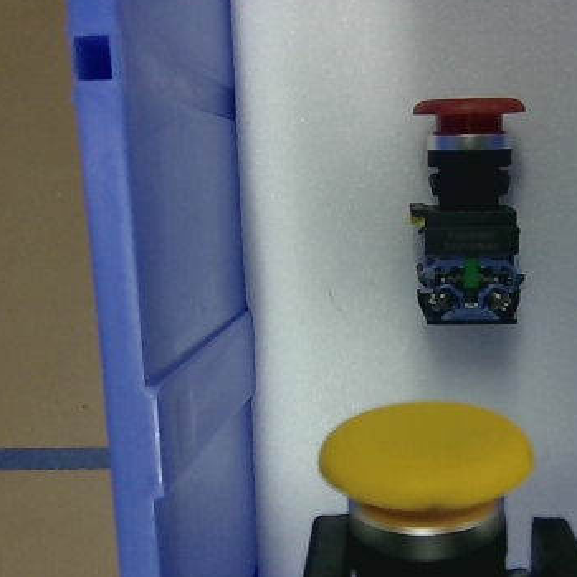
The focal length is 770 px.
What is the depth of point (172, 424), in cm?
20.7
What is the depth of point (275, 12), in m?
0.283
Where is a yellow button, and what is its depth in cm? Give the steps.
Location: (424, 455)
Endpoints: (321, 457), (533, 457)
Size in pixels = 533 − 321 = 212 px
Physical size ≈ 4.1 cm
Distance from the camera = focal length × physical size ÷ size in pixels = 770 × 4.1 ÷ 212 = 14.9 cm
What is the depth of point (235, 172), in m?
0.289
